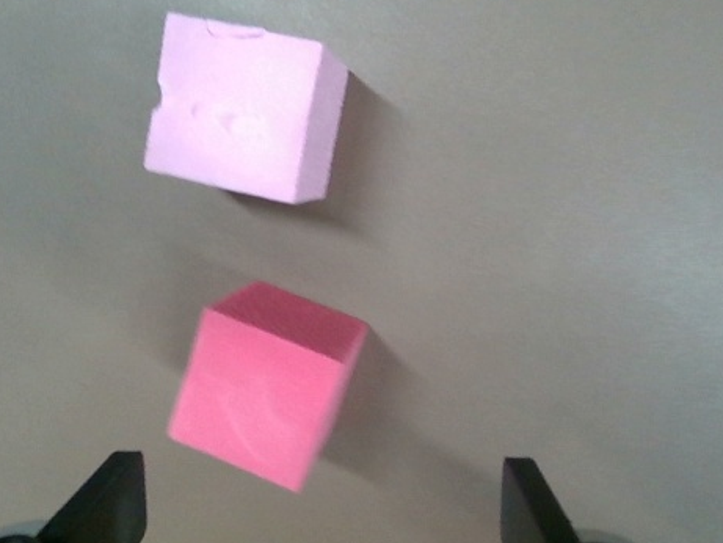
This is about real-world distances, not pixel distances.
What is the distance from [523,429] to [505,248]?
8.7 cm

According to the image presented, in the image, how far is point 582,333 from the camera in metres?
0.28

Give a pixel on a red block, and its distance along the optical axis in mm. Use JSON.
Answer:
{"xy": [267, 386], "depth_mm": 241}

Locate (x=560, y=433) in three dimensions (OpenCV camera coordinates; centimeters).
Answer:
(9.3, 7.6, 28.6)

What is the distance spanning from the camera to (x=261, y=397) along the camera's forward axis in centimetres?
24.2

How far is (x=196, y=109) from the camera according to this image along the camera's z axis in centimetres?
22.8

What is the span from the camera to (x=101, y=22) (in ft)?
0.95

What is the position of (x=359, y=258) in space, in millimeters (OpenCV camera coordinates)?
(-1, -6, 288)

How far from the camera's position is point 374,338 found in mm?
293

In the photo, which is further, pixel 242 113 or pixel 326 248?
pixel 326 248

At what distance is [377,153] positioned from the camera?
27.9 cm

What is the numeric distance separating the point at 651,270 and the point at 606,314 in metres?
0.03

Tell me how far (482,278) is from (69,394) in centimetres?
22.6

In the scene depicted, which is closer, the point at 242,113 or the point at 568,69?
the point at 242,113

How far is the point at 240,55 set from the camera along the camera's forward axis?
22.2 cm

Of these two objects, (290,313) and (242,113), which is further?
(290,313)

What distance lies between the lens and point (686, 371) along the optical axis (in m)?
0.27

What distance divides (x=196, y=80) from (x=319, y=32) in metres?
0.07
